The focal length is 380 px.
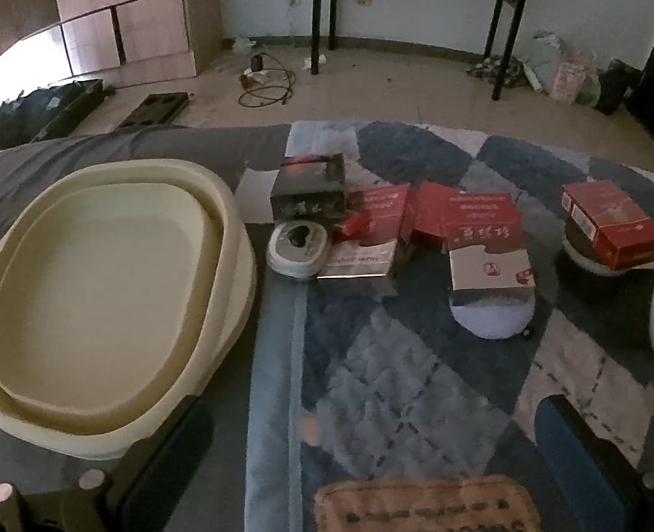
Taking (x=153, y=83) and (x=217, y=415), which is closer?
(x=217, y=415)

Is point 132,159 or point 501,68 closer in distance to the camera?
point 132,159

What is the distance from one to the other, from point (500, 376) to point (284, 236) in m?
0.180

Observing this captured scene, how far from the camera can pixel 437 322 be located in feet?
0.855

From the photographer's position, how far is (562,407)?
83mm

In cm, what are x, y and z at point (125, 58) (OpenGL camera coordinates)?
(-101.1, 101.8, -146.2)

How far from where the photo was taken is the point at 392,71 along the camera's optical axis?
5.315 ft

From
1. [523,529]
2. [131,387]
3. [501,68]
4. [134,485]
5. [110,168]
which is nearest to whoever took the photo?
[134,485]

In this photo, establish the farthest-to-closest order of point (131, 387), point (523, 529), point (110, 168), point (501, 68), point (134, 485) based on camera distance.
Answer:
point (501, 68), point (110, 168), point (131, 387), point (523, 529), point (134, 485)

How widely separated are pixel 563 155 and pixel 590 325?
0.235 meters

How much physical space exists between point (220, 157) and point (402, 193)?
0.642ft

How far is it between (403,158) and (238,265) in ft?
0.672

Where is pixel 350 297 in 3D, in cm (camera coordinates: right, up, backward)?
(1.7, -2.3, -27.2)

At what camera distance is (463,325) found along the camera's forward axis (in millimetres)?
254

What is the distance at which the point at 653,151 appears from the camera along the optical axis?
138.2 centimetres

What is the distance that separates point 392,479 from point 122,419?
172mm

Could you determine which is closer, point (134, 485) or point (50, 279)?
point (134, 485)

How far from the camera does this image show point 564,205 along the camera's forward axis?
10.64 inches

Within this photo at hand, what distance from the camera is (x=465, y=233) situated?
252 mm

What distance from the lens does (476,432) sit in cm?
21.3

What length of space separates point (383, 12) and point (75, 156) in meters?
1.830

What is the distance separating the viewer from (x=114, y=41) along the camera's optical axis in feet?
4.503

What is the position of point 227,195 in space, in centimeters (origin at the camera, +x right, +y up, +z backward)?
(-7.8, 5.5, -28.6)
